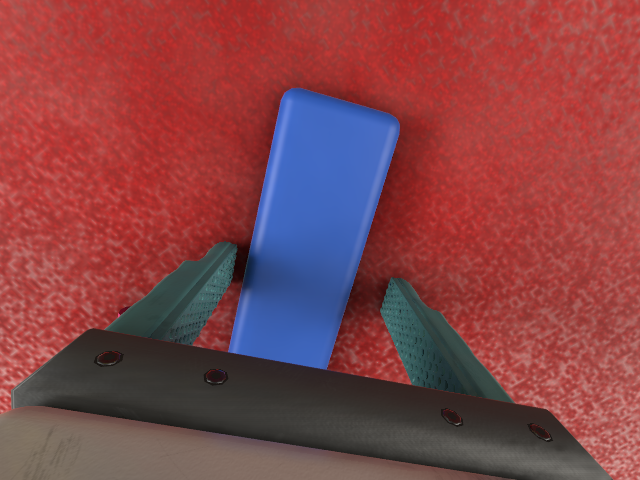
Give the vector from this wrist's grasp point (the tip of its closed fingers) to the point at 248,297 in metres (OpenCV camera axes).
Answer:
(-0.034, 0.008, -0.015)

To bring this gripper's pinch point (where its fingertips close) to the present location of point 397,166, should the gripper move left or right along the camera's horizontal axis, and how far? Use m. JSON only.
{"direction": "right", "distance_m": 0.047}

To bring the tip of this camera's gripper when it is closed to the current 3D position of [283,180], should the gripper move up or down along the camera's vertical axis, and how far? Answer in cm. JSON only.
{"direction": "up", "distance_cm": 5.2}

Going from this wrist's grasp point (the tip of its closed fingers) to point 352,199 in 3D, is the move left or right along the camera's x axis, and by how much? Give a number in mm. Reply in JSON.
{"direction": "right", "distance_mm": 21}

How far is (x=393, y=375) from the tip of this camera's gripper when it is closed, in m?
0.086

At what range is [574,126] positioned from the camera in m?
0.166

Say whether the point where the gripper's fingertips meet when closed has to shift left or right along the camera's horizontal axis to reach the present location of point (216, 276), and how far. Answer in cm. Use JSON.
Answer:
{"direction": "left", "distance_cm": 4.1}

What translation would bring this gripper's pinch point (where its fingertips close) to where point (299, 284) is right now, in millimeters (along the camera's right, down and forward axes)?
(-6, 1, -17)

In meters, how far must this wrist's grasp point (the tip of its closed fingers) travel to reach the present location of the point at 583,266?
0.162

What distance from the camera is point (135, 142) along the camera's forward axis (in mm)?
161

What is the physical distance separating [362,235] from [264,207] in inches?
2.04

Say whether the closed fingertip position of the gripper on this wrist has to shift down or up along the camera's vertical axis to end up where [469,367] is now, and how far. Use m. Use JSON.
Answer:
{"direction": "down", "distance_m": 0.020}

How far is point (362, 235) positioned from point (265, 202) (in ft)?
0.171

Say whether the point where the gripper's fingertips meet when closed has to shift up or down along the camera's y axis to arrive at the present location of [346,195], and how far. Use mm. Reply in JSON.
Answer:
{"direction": "up", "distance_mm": 45}

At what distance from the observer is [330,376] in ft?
0.233

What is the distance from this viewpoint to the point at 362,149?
150mm

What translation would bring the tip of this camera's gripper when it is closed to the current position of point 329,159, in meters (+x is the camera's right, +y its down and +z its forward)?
(0.010, -0.062, -0.033)

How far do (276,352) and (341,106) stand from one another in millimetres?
134

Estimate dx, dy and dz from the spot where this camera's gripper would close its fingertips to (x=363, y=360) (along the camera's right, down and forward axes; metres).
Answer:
(0.033, 0.054, 0.016)

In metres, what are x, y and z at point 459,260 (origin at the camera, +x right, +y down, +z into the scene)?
(0.082, 0.012, 0.184)
